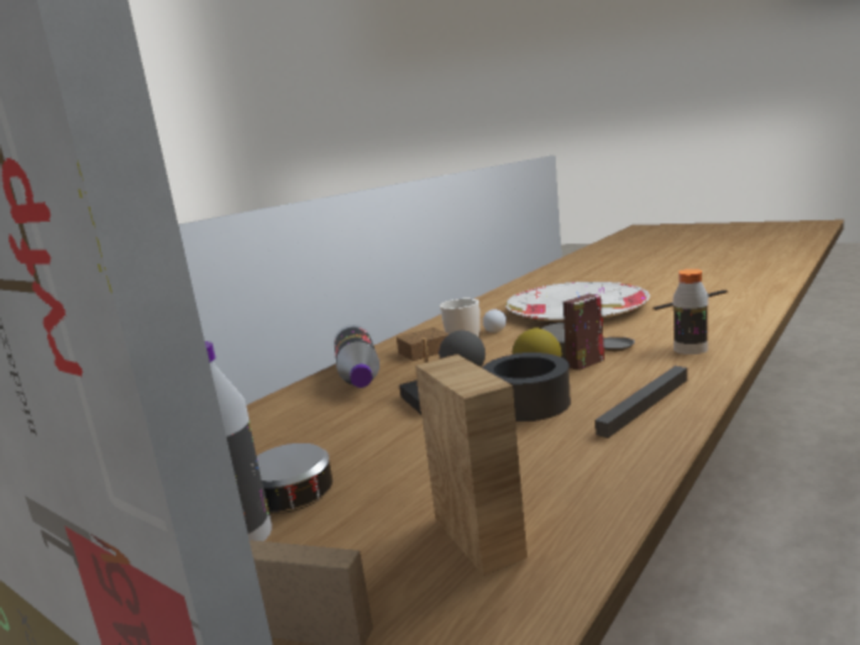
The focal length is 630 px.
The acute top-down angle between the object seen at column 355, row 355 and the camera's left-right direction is 79°.
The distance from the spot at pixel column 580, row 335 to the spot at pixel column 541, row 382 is 16 cm.
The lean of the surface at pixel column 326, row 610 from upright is 0°.
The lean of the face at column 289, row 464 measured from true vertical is 90°.
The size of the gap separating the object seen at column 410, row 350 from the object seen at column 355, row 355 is 4 cm.
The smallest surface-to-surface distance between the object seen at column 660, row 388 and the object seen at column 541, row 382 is 6 cm.
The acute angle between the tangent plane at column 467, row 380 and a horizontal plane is 0°.
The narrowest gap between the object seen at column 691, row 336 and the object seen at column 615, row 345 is 5 cm.
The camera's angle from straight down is 75°.
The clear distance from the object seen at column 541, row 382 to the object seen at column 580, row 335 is 7 cm.
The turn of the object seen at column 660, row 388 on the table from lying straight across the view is 44°.
